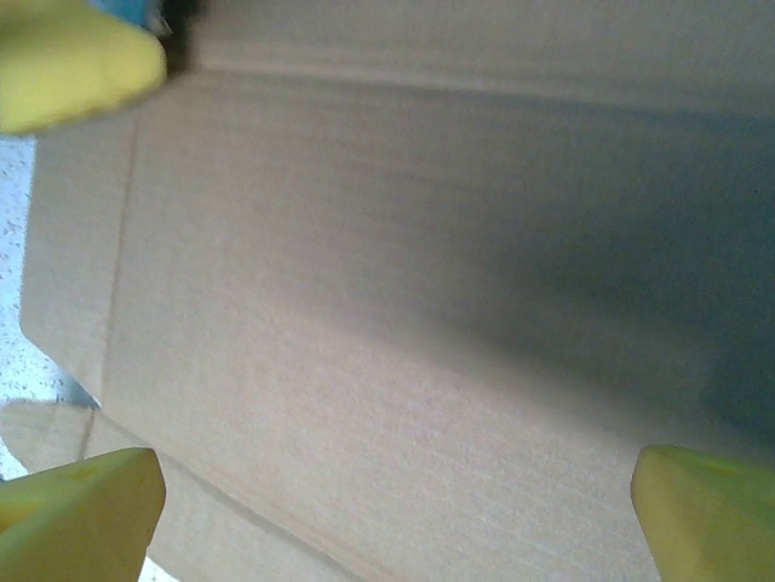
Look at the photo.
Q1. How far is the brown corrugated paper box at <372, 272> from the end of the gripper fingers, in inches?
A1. about 3.0 inches

